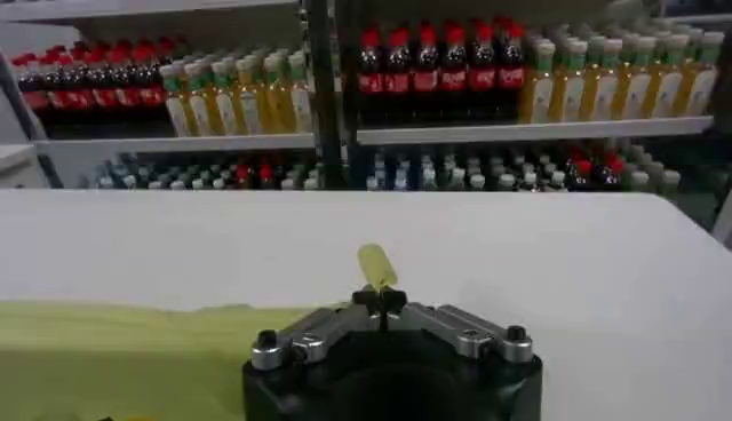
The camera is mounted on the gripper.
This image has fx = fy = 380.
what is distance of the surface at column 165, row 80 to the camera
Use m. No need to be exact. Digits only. 1.03
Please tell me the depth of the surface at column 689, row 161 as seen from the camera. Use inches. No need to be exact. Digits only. 41
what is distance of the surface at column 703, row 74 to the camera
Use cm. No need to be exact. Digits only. 90
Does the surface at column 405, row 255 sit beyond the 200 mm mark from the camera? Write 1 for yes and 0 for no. 1
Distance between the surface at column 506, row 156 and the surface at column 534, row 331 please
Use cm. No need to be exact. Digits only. 99
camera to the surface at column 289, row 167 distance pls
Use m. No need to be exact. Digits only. 1.23
